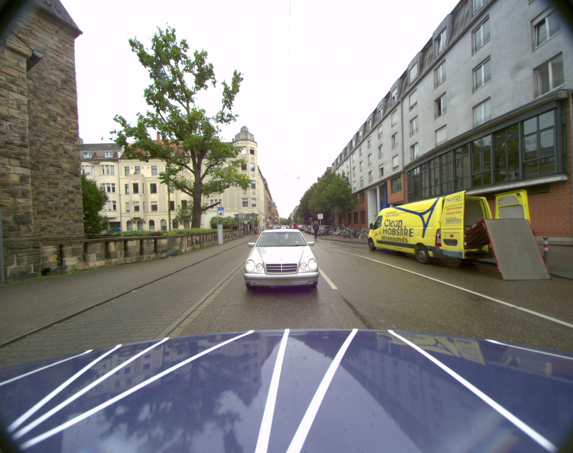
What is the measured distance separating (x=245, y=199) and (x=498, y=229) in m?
37.8

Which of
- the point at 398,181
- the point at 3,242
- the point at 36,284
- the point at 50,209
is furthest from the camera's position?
the point at 398,181

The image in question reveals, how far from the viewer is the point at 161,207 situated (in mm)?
40356

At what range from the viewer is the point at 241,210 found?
39.9 m

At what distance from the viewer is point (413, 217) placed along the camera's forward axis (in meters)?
8.24

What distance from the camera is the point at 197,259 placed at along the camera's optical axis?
34.0ft

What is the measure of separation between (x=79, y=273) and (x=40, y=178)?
4862 mm

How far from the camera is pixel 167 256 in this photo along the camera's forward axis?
33.1 ft

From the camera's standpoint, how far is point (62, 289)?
5.38 metres

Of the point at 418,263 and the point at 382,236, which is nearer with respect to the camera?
the point at 418,263

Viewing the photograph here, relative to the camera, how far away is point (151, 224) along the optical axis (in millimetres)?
41166

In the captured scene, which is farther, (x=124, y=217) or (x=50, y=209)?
(x=124, y=217)

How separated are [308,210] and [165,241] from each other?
169ft

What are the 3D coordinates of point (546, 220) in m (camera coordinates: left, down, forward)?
(-14.00, -0.44, 10.89)

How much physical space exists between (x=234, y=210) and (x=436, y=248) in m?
37.4

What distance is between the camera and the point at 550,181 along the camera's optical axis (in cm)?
1032

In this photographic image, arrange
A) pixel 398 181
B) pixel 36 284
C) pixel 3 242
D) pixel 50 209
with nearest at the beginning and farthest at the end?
pixel 3 242, pixel 36 284, pixel 50 209, pixel 398 181

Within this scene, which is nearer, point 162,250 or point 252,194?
point 162,250

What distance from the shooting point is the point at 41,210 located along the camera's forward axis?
8240 millimetres

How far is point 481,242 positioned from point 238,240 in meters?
20.2

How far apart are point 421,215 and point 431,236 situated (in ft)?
3.32

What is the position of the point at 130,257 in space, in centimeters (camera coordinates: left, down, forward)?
(645, 118, 826)

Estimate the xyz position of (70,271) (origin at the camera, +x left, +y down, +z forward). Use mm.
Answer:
(7179, 1403, 6663)
